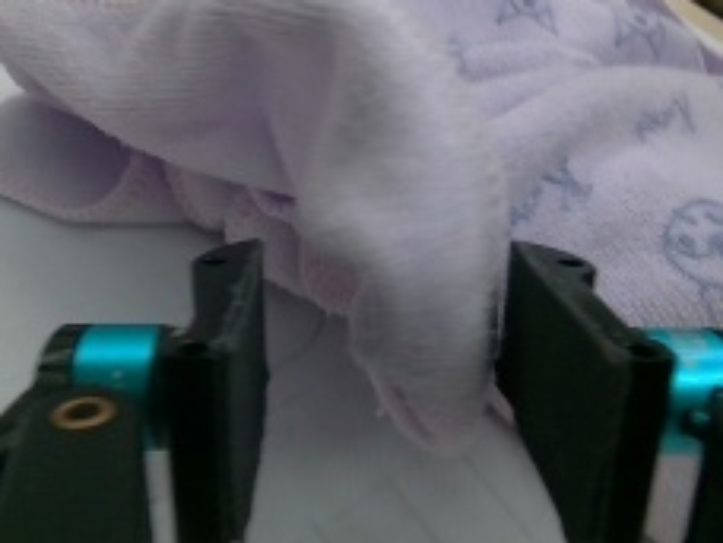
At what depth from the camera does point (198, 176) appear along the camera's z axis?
158 mm

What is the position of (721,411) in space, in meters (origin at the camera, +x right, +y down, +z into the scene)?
(0.036, 0.014, 0.072)

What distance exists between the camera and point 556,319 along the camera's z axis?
0.087m

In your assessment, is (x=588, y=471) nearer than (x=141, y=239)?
Yes

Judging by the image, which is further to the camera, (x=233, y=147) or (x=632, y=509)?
(x=233, y=147)

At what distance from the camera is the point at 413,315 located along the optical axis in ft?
0.310

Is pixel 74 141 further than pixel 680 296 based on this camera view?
Yes

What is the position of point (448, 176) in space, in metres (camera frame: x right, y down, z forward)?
(0.012, -0.013, 0.095)

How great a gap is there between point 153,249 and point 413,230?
0.303 feet

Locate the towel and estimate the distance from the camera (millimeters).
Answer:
(410, 201), 94 millimeters

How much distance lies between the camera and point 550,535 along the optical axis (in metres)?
0.148

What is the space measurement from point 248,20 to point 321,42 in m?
0.012

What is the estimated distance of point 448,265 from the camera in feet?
0.309

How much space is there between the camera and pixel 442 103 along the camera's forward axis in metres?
0.096

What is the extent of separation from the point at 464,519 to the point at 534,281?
0.236 ft

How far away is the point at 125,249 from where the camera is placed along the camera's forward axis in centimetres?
16.3

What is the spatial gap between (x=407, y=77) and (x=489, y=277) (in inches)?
1.18

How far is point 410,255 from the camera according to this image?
93 mm
